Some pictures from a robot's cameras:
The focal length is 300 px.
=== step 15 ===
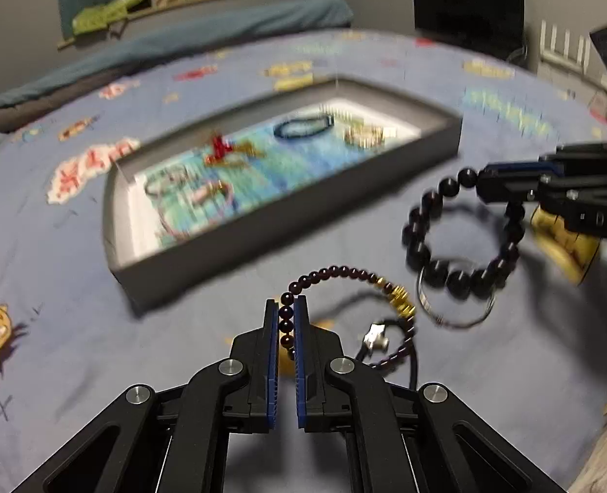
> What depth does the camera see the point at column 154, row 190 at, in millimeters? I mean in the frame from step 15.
258 mm.
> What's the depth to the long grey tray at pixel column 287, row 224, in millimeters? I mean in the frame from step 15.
182 mm.
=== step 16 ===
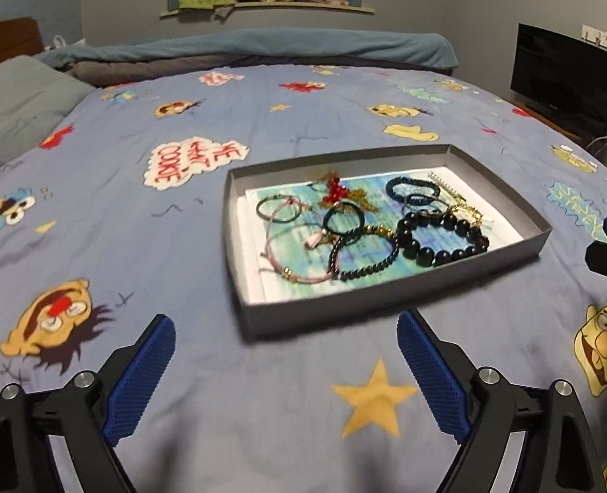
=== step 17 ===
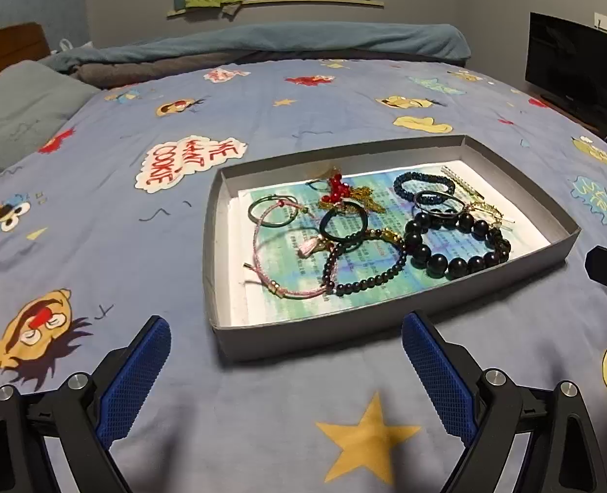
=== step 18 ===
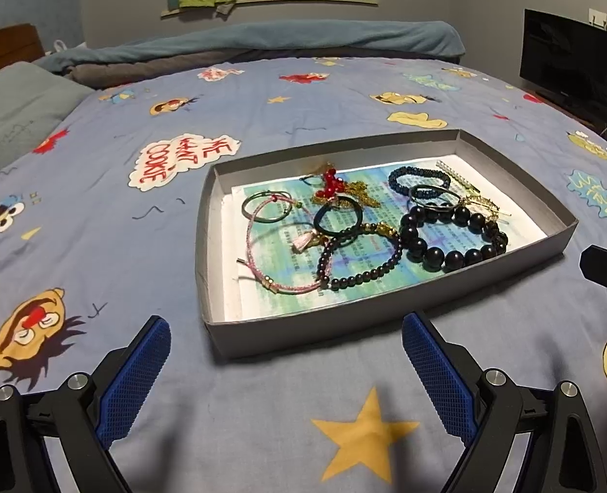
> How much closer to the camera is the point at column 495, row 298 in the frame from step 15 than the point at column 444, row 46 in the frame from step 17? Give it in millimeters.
806 mm.
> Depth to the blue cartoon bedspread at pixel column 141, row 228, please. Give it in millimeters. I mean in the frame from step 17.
262 mm.
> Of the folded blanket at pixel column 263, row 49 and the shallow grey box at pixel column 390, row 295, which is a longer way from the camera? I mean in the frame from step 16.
The folded blanket.
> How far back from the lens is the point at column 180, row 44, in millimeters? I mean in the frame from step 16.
894 mm.
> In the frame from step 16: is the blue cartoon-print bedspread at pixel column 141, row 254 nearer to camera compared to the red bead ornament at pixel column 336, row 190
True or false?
True.
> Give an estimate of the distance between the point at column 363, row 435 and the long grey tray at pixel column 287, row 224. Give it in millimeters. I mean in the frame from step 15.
139 mm.
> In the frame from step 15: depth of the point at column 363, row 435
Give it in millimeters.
56 mm.
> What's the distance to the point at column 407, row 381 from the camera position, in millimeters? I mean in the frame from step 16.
168 mm.
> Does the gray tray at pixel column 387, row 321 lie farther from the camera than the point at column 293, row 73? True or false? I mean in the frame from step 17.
False.
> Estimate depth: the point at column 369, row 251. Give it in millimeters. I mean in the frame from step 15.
177 mm.
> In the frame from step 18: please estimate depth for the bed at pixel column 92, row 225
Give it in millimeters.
261 mm.
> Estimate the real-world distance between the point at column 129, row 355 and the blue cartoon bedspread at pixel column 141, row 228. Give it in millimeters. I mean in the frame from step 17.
215 mm.
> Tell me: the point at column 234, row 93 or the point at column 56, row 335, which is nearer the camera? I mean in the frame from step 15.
The point at column 56, row 335.
